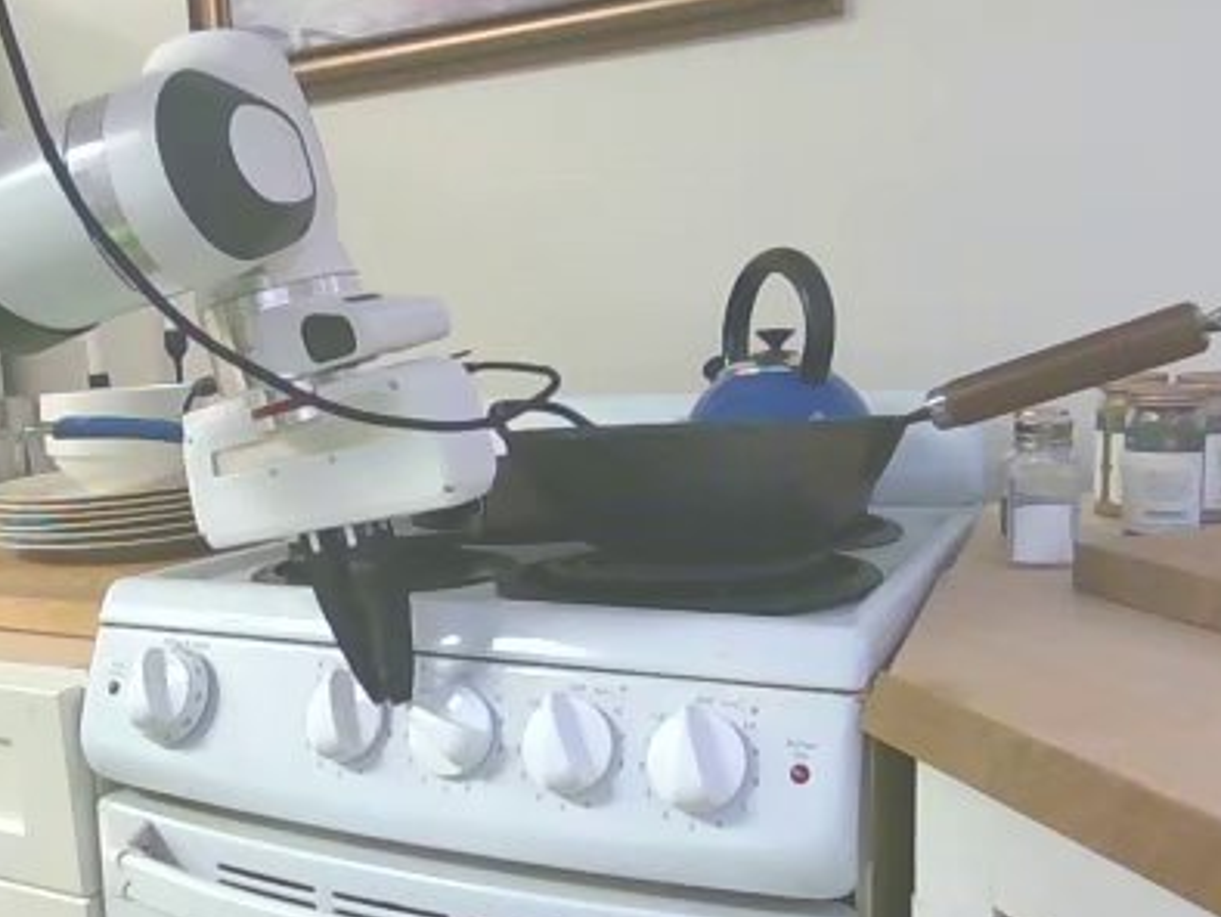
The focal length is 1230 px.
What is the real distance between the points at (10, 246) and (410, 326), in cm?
18.1
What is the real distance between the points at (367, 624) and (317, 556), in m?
0.05
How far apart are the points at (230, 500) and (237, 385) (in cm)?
8.7
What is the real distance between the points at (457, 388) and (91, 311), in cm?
17.2
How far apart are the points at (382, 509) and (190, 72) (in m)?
0.22
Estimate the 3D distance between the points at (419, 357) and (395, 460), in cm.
5.1
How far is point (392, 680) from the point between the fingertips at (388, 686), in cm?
1.3
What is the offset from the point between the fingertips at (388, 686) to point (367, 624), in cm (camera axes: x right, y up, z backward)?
-1.0, 3.5, 1.7
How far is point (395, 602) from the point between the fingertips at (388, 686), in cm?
4.8
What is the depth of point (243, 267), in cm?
54.4
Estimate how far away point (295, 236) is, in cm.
56.8
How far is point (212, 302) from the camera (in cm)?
61.3
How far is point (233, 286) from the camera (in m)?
0.60
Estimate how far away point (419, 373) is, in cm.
58.3
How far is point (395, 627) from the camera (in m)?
0.65
